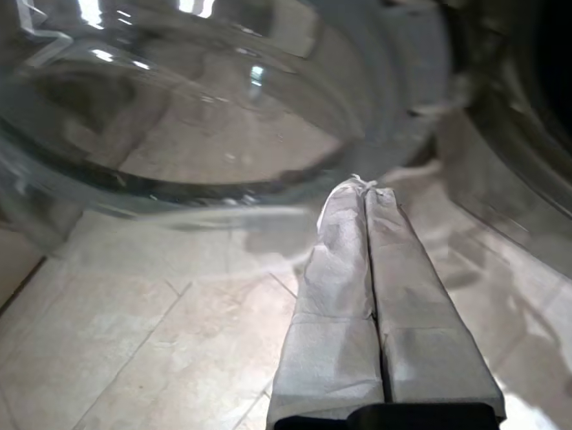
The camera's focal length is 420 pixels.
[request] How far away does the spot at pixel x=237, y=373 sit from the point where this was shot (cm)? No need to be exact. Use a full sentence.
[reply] In camera coordinates, the spot at pixel x=237, y=373 has a depth of 98 cm.
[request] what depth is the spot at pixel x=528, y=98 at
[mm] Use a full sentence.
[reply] The spot at pixel x=528, y=98 sits 449 mm from the camera.
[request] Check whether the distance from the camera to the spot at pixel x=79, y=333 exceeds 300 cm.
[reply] no
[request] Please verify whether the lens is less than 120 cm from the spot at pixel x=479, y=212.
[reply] yes
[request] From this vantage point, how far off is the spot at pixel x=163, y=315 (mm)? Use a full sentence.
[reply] Seen from the camera, the spot at pixel x=163, y=315 lies at a depth of 1124 mm.
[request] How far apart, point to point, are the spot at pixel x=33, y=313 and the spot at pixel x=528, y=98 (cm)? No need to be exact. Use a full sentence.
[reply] A straight line from the spot at pixel x=33, y=313 to the spot at pixel x=528, y=98 would be 143 cm long.
